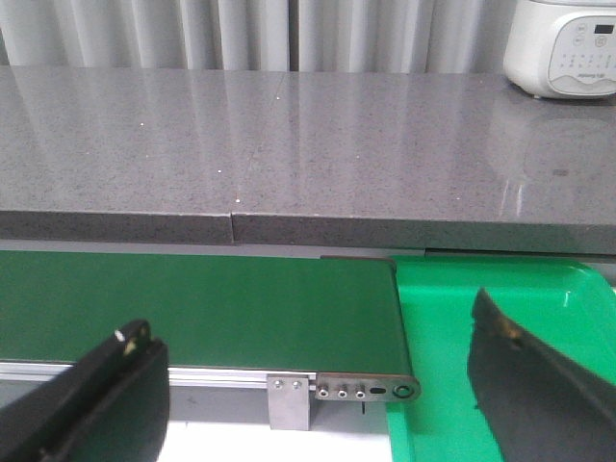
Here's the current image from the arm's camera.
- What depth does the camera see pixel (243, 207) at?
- Estimated at 21.6 inches.
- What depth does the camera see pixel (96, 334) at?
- Estimated at 16.2 inches.
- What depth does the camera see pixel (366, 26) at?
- Estimated at 41.1 inches.
